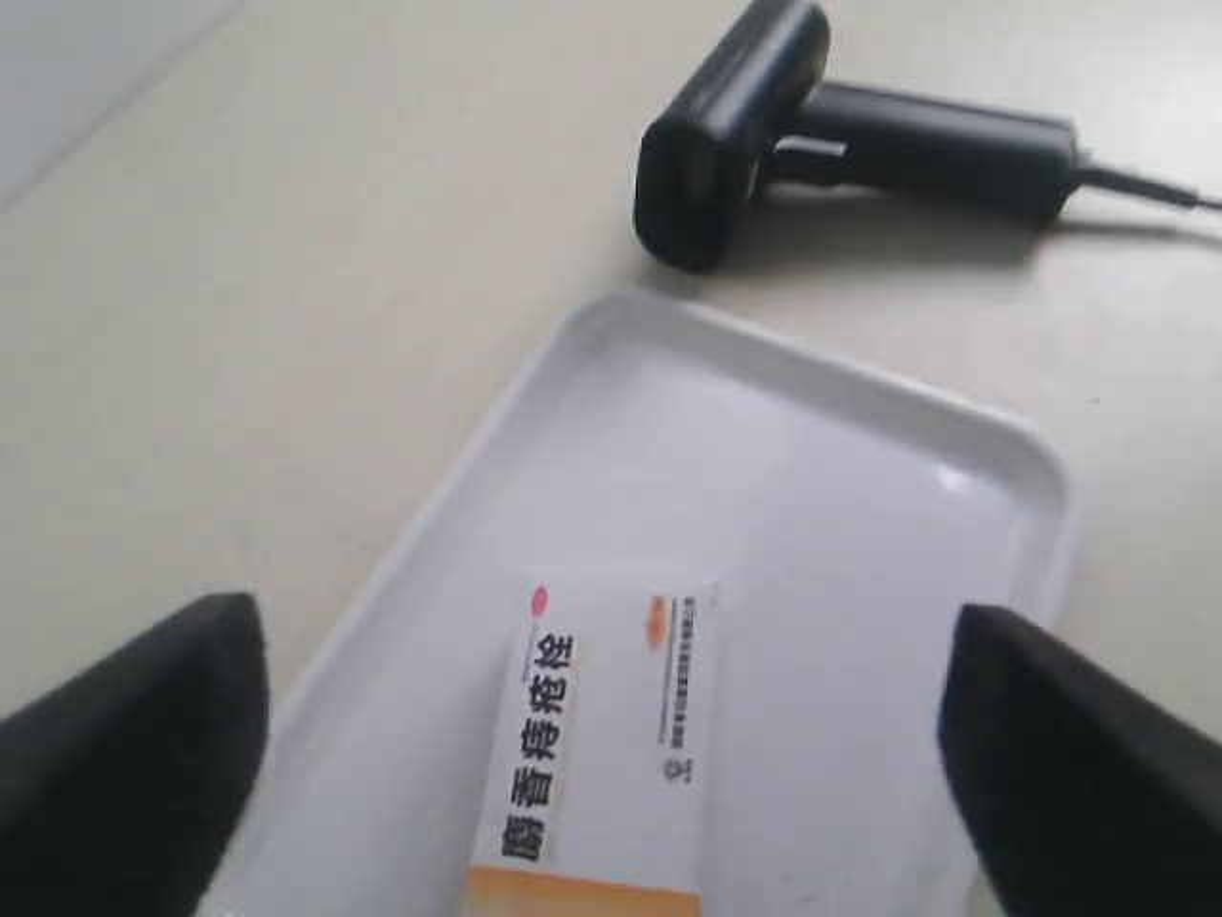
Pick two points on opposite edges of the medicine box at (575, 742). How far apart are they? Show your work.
Physical span ≈ 5.4 cm
Edge pixels: (495, 738), (707, 750)
Apparent span = sqrt((707 - 495)^2 + (750 - 738)^2) = 212 px
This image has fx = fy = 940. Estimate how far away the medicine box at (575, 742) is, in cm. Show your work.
Distance = focal length * physical span / apparent span = 940 * 5.4 / 212 = 23.9 cm
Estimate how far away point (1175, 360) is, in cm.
33.5
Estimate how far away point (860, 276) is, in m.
0.369
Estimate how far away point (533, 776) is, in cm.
23.4
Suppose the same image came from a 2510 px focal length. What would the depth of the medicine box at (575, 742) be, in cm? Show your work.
Distance = focal length * physical span / apparent span = 2510 * 5.4 / 212 = 63.9 cm
